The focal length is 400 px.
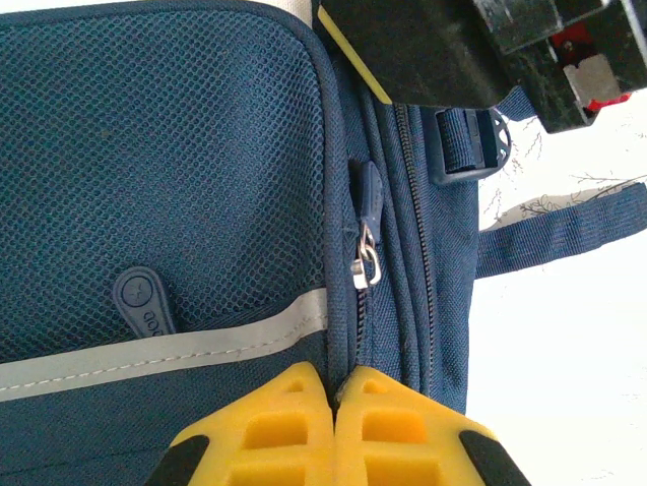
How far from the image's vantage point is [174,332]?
4.65 inches

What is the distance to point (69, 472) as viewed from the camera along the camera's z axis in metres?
0.12

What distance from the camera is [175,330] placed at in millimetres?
118

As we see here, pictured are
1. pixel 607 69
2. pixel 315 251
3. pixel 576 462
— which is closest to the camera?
pixel 607 69

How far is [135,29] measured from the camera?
12.2 centimetres

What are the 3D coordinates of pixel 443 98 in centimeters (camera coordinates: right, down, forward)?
(3.3, -4.0, 11.0)

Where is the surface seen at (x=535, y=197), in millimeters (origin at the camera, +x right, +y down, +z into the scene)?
(116, -25, 213)

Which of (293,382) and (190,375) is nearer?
(293,382)

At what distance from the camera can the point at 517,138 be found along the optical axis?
0.22 meters

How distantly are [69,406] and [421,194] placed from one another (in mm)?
132

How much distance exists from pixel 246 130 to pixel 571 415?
21.1 centimetres

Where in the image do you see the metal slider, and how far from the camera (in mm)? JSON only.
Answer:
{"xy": [366, 265], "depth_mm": 110}

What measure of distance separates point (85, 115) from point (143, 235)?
1.63 inches

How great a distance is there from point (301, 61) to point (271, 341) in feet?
0.27

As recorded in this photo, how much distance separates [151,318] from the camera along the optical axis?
119mm

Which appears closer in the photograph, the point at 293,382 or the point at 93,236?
the point at 293,382

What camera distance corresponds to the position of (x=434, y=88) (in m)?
0.11

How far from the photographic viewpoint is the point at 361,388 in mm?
80
